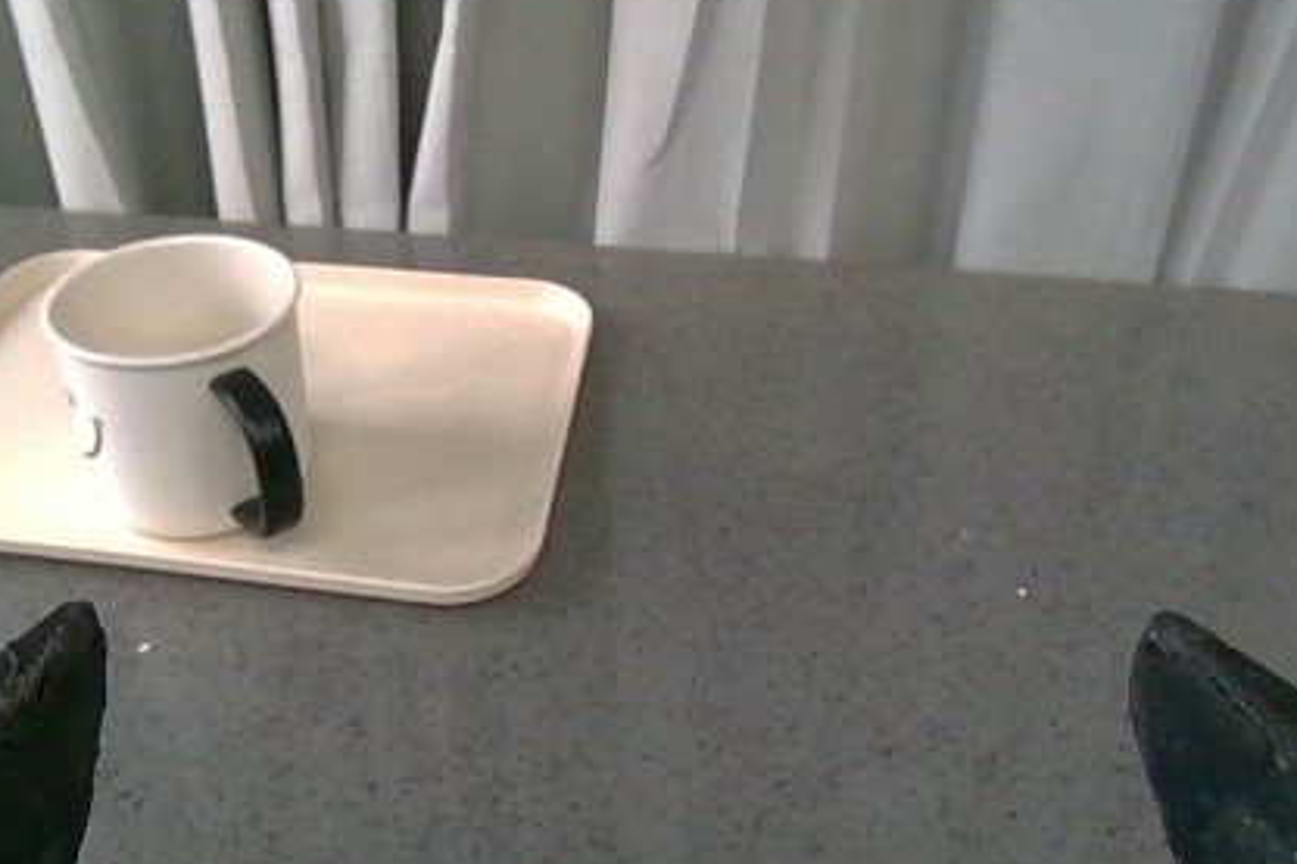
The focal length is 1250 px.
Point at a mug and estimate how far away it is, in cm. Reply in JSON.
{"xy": [222, 422], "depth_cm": 43.9}
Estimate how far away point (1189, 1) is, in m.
0.538
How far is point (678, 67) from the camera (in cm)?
60.0
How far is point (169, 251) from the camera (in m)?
0.501
